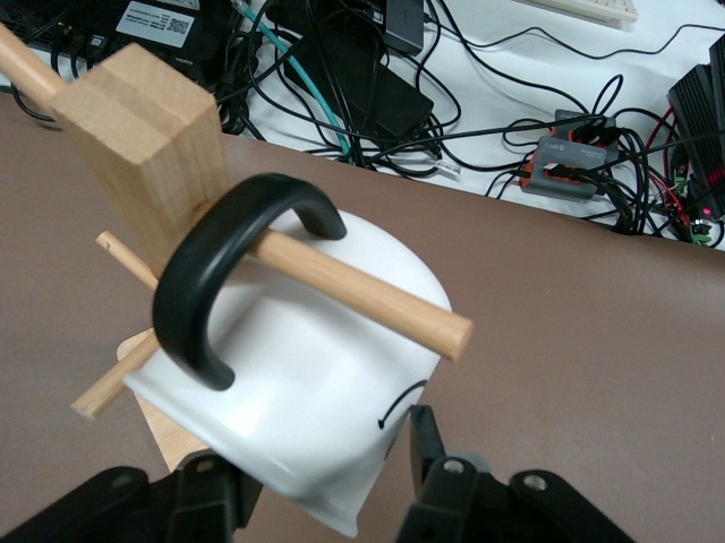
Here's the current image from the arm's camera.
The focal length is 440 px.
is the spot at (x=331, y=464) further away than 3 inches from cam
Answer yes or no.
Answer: yes
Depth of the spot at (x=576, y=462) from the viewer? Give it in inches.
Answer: approx. 17.1 inches
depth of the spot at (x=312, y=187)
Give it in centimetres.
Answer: approx. 11.5 centimetres
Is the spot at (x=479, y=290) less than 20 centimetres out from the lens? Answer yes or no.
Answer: no
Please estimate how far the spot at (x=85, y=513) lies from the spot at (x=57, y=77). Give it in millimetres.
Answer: approx. 105 millimetres
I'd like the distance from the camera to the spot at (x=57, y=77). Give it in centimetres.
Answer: approx. 11.1 centimetres
